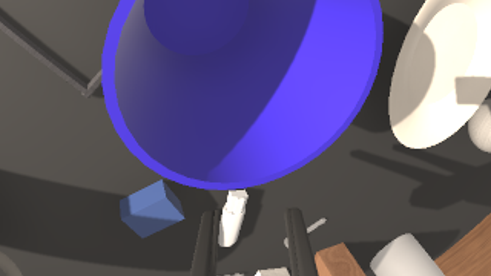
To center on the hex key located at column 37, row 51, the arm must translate left.
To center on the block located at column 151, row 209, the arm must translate left.
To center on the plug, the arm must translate left.
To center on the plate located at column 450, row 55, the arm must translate right.
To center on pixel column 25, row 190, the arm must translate left.
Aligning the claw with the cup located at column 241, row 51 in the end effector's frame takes 0.4 cm to the left and 4.1 cm up.
